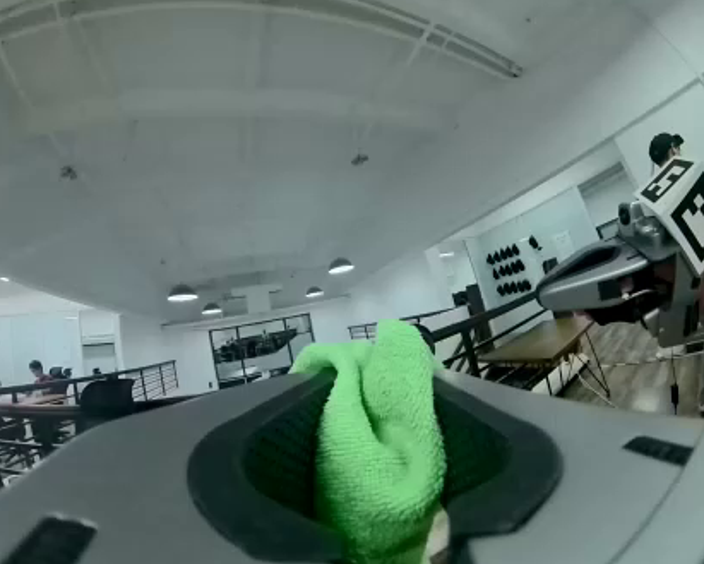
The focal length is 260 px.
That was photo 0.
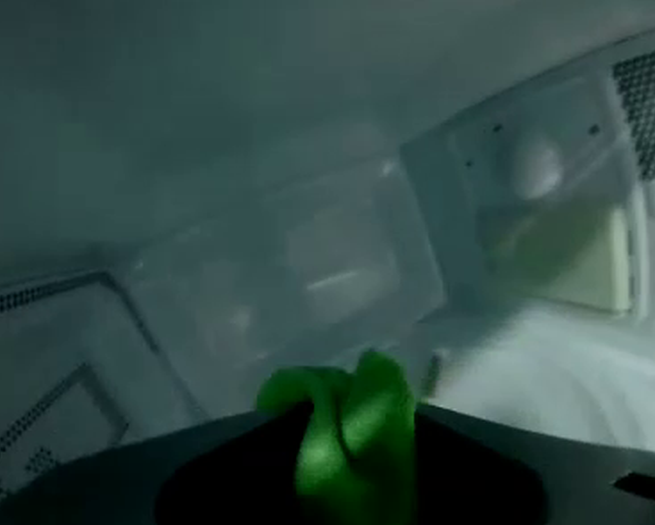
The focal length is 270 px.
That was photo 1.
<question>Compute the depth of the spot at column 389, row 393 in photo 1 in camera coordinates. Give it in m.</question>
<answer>~0.1 m</answer>
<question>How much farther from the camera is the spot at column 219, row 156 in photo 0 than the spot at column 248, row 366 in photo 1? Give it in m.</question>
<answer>2.8 m</answer>
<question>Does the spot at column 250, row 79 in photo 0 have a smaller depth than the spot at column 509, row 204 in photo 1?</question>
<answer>no</answer>
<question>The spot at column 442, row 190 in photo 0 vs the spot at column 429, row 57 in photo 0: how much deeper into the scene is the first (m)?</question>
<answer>~1.6 m</answer>
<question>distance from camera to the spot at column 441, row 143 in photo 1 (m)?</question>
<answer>~0.2 m</answer>
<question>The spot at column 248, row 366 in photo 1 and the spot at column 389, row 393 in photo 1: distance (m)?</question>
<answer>~0.2 m</answer>
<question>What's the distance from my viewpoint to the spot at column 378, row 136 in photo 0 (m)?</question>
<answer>~3.3 m</answer>
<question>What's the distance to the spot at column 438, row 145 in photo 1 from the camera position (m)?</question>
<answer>~0.2 m</answer>
